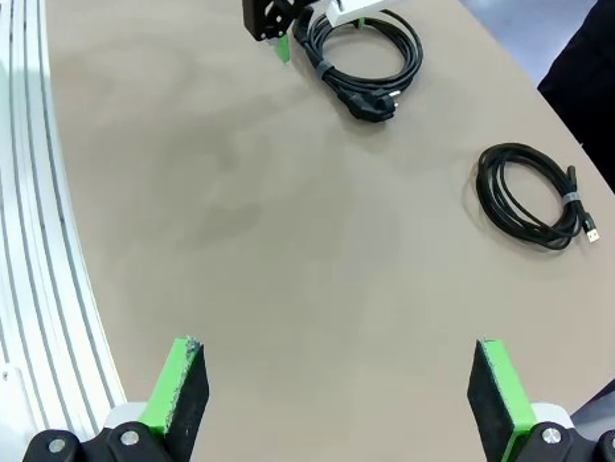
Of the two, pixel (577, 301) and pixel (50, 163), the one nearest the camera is pixel (577, 301).
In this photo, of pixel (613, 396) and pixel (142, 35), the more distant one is pixel (613, 396).
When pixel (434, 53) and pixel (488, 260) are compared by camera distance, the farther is pixel (434, 53).
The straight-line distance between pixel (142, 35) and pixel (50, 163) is 232mm.
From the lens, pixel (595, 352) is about 426mm away.
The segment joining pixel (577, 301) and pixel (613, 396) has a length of 1218mm.
